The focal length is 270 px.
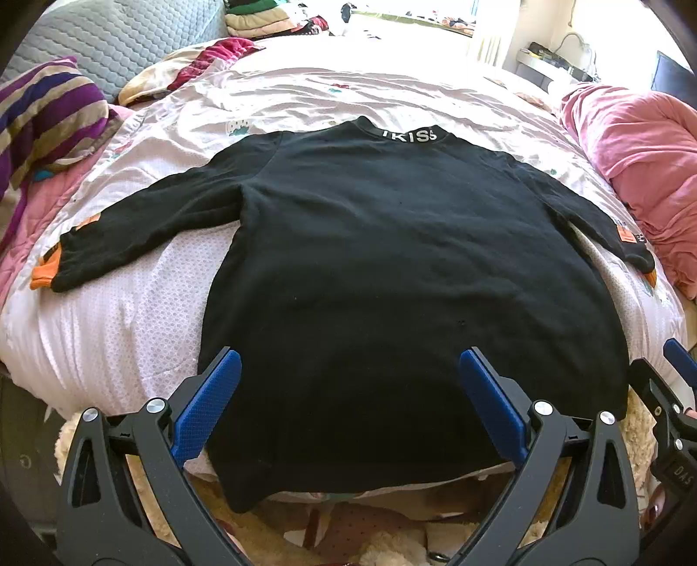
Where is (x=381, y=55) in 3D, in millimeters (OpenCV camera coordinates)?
(139, -913, 816)

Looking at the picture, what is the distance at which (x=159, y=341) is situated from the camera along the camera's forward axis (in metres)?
0.165

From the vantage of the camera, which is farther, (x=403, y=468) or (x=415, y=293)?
(x=415, y=293)

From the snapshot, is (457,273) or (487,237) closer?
(457,273)

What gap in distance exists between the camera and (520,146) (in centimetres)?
41.3

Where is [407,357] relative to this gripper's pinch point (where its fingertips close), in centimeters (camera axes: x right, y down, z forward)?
(4.0, 1.9, 4.2)

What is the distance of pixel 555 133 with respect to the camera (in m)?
0.537

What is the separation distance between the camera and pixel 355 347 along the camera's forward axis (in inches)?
6.80

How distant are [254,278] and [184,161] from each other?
0.876 ft

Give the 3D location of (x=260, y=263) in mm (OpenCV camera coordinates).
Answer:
(-66, -11, 196)

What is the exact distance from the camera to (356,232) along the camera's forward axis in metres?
0.229

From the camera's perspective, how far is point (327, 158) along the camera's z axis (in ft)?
0.993

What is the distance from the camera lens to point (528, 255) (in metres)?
0.238

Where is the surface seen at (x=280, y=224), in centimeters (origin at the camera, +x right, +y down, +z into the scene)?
(-5.7, -4.6, 22.1)

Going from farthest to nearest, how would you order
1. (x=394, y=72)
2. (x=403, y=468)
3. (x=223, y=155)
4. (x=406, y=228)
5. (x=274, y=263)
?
(x=394, y=72) → (x=223, y=155) → (x=406, y=228) → (x=274, y=263) → (x=403, y=468)

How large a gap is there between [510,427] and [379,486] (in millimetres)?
141

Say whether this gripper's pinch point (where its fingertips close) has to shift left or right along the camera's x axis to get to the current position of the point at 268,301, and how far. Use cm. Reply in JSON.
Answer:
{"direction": "left", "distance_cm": 5.5}

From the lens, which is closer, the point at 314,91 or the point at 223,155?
the point at 223,155

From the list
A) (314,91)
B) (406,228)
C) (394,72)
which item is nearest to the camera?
(406,228)

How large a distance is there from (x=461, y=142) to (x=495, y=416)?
42.1 cm

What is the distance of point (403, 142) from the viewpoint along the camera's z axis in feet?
1.161

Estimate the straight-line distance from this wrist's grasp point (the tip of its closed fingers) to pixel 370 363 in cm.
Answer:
4.6

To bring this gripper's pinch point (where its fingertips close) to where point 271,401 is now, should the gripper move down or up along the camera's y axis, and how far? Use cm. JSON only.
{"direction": "down", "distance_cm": 4.4}

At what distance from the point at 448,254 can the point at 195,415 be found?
0.220 metres

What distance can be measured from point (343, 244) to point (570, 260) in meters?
0.272

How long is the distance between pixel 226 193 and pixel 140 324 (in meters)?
0.146

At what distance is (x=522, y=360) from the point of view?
0.175 m
